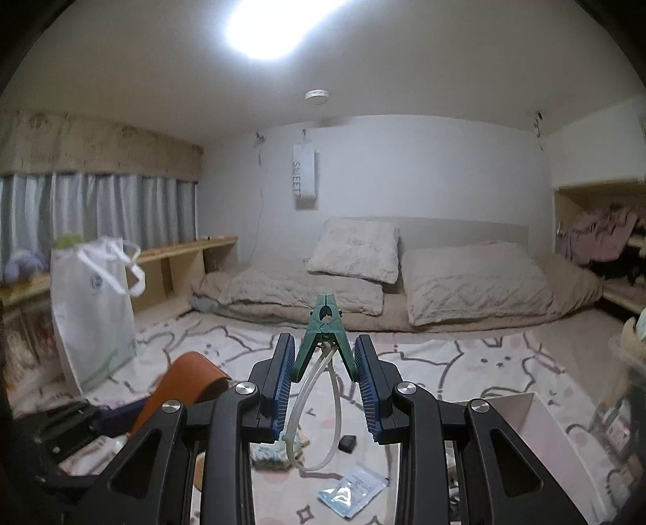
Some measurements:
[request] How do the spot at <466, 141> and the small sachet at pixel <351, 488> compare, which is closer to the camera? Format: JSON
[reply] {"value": "small sachet at pixel <351, 488>"}
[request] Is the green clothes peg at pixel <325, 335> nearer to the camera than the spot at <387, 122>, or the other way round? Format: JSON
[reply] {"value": "green clothes peg at pixel <325, 335>"}
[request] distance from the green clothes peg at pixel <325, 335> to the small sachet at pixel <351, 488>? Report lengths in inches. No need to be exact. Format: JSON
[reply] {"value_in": 13}
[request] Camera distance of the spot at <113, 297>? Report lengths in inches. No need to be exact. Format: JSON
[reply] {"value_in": 20}
